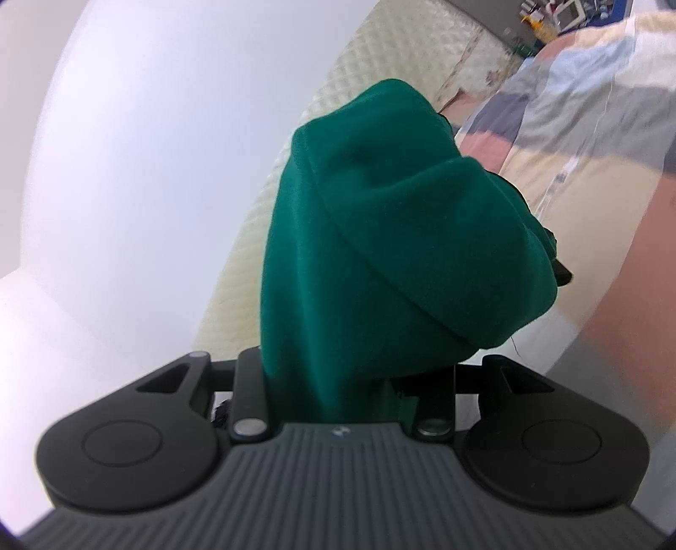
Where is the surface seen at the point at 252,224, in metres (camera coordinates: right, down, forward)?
(-0.354, -0.149, 1.212)

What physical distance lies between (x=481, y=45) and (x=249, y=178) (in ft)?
3.443

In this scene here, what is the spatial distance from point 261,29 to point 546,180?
114.8 centimetres

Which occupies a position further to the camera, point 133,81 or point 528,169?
point 133,81

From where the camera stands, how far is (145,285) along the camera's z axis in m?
1.406

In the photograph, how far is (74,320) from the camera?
139.7 centimetres

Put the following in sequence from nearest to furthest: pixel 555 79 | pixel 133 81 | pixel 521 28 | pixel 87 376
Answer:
pixel 555 79 → pixel 521 28 → pixel 133 81 → pixel 87 376

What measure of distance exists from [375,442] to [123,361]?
2015 millimetres

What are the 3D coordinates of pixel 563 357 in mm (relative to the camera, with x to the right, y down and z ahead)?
(272, 116, 302)

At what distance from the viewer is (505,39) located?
0.864 meters

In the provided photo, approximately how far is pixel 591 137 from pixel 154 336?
6.527 feet

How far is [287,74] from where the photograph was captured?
1.039m

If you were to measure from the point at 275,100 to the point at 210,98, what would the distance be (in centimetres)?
28.5

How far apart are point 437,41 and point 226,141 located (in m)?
0.902

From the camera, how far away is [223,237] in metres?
1.291

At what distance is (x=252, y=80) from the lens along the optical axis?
1.052 metres

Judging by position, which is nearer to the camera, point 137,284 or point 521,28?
point 521,28

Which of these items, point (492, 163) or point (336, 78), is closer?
point (492, 163)

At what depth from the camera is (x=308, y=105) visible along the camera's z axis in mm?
1036

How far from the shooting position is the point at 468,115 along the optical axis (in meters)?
0.778

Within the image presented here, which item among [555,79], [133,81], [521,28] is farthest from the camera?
[133,81]

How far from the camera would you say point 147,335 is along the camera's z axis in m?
1.524

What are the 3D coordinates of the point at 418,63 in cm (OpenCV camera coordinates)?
(27.3, -70.2, 92.9)
